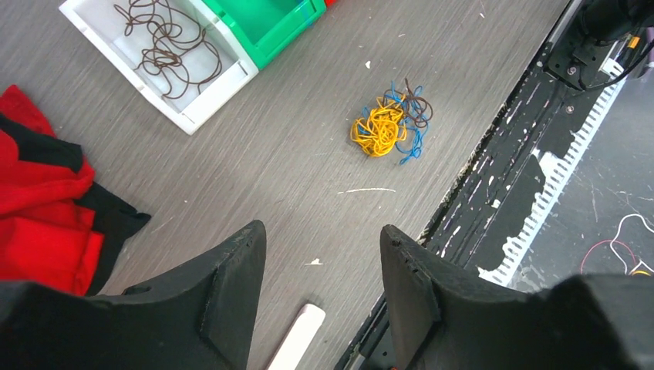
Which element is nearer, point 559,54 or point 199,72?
point 199,72

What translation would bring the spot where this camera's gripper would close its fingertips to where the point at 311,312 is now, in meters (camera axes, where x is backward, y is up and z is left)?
(-0.270, -0.140, 0.016)

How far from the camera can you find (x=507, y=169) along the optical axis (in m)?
0.47

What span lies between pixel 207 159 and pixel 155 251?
137mm

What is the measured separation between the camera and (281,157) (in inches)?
17.65

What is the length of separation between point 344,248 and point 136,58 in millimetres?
373

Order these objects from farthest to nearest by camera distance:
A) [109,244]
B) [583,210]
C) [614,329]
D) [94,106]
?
[583,210] > [94,106] > [109,244] > [614,329]

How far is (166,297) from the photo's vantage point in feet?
0.21

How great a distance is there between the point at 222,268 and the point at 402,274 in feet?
0.17

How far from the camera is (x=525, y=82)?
18.87 inches

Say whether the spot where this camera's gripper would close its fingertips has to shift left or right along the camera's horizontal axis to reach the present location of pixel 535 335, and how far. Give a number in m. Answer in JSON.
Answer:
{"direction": "right", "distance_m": 0.030}

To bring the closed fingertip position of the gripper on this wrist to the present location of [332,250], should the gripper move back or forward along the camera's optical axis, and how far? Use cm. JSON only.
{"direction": "forward", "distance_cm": 29.9}

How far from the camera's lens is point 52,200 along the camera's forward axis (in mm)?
356

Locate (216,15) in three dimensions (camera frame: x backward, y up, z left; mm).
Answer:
(-370, 192, 123)

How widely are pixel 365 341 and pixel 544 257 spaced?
10.95 inches

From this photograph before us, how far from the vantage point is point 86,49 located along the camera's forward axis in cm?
43.5

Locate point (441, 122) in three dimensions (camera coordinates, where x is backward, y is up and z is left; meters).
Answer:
(-0.467, 0.091, -0.161)

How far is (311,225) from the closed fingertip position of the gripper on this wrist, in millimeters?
301

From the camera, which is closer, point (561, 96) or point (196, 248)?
point (196, 248)

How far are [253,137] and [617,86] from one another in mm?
534

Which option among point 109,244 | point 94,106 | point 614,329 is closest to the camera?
point 614,329

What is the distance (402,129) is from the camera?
17.70 inches

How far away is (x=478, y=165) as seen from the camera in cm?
46.7

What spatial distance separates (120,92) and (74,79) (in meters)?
0.06

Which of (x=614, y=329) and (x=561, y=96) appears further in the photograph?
(x=561, y=96)

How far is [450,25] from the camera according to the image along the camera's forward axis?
0.47m

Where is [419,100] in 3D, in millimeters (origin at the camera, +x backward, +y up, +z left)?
(-464, 121, -129)
